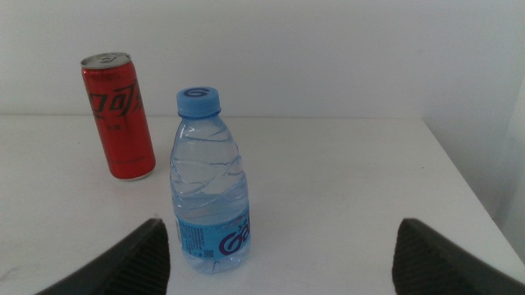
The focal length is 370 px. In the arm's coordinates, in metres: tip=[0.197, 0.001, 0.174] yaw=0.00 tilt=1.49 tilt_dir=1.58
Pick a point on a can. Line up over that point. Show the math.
Can: pixel (120, 116)
Going straight down, the gripper lands: below the picture
Error right in the picture ~ -0.174 m
Error up in the picture ~ 0.310 m
Picture right, in the arm's axes = (cos(yaw), sin(yaw)) = (cos(0.00), sin(0.00)) = (1.000, 0.000)
Picture up, in the arm's axes = (-sin(yaw), cos(yaw)) = (0.000, 1.000)
Move = error right * picture right + error up * picture up = -0.174 * (1.000, 0.000) + 0.310 * (0.000, 1.000) = (-0.174, 0.310) m
Target = tip + move = (0.197, 0.001) + (-0.174, 0.310) = (0.023, 0.311) m
Distance to move = sqrt((-0.174)**2 + 0.310**2) = 0.355 m
Lined up before moving (within 0.02 m)? 0.355 >= 0.02, so no
